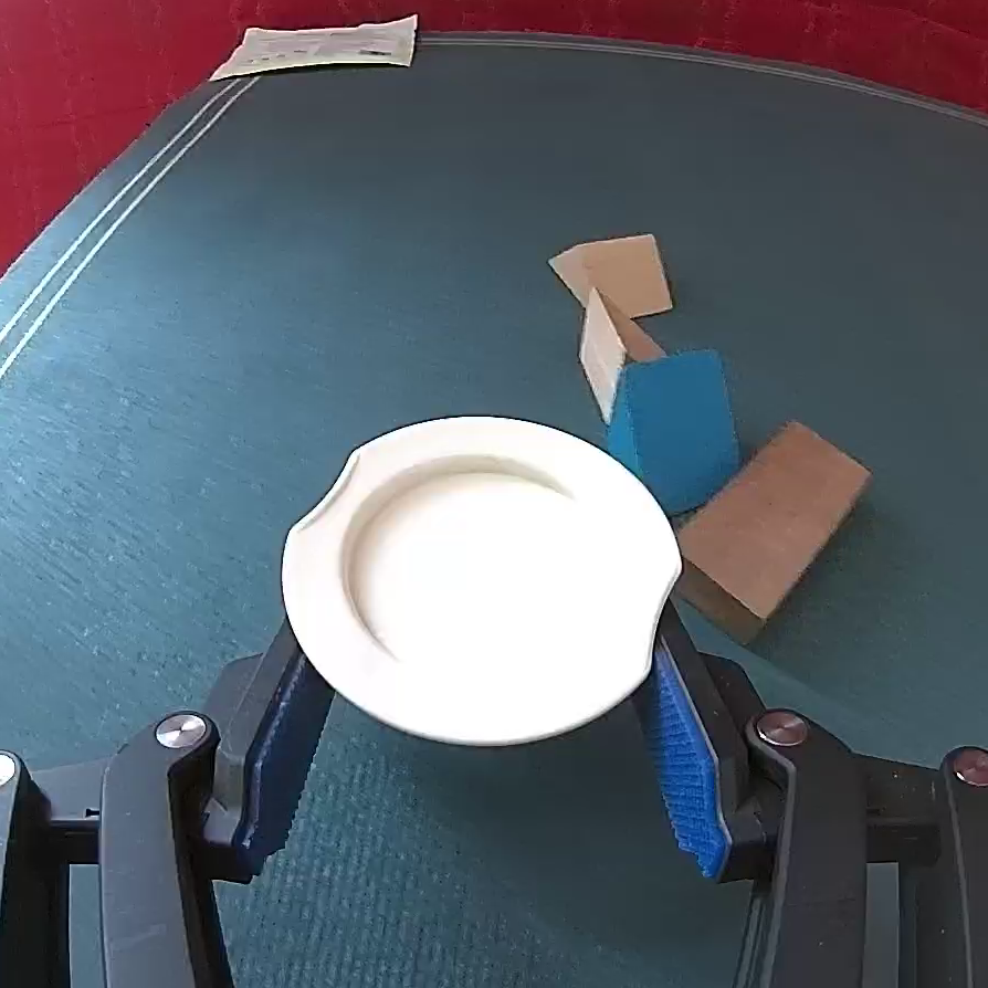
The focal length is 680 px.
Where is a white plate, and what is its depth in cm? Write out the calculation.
Pixel: (480, 579)
Opposite edges: (295, 524), (654, 635)
Size in the image = √((654 − 295)² + (635 − 524)²) = 376 px
Real size ≈ 6.2 cm
Depth = focal length × real size / size in the image = 680 × 6.2 / 376 = 11.2 cm
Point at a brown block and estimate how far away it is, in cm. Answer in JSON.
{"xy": [773, 529], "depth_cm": 14.7}
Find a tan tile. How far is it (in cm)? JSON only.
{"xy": [623, 275], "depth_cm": 22.2}
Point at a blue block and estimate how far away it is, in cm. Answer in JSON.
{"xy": [675, 424], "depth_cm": 16.6}
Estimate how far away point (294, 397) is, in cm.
19.6
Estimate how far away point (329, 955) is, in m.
0.093
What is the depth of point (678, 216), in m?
0.278
